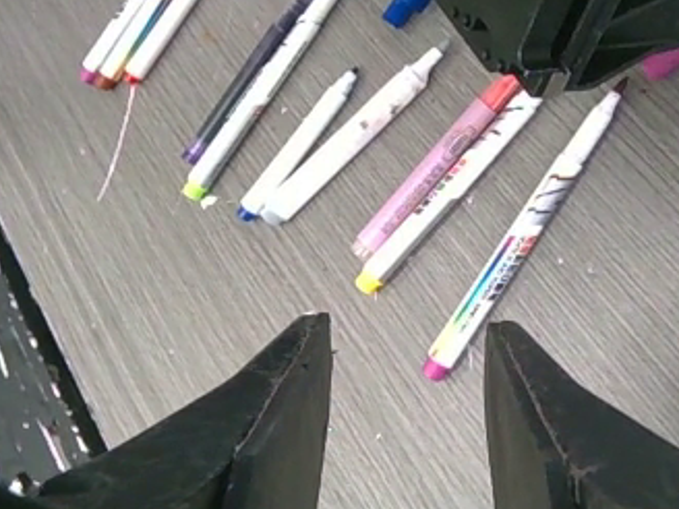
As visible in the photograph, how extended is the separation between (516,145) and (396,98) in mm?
55

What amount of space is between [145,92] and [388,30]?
0.459ft

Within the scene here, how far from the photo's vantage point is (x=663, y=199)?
28.4 cm

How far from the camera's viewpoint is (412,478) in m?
0.321

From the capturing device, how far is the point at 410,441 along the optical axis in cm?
32.3

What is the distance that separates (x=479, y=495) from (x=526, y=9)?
186mm

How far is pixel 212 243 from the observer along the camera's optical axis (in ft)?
1.277

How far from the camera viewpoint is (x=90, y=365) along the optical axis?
0.419 metres

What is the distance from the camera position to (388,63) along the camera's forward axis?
0.352m

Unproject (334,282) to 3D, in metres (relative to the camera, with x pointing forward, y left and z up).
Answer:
(0.352, 0.002, -0.012)

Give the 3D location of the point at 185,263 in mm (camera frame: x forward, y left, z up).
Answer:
(396, 72, -4)

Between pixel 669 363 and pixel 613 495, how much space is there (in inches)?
9.03

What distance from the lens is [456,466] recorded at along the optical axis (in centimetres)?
31.2

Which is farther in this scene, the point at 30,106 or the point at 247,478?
the point at 30,106

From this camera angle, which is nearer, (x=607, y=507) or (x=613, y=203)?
(x=607, y=507)

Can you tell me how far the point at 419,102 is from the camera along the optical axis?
1.119ft

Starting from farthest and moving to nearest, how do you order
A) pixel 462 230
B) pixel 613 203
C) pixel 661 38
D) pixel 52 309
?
1. pixel 52 309
2. pixel 462 230
3. pixel 613 203
4. pixel 661 38

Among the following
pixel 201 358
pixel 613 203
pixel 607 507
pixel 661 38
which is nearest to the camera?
pixel 607 507

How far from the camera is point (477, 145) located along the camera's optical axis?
0.315 metres

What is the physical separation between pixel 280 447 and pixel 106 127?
37.1cm

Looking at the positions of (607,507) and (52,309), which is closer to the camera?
(607,507)

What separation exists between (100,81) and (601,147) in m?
0.262

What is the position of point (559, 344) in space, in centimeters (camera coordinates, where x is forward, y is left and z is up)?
(29.7, -8.2, -3.4)
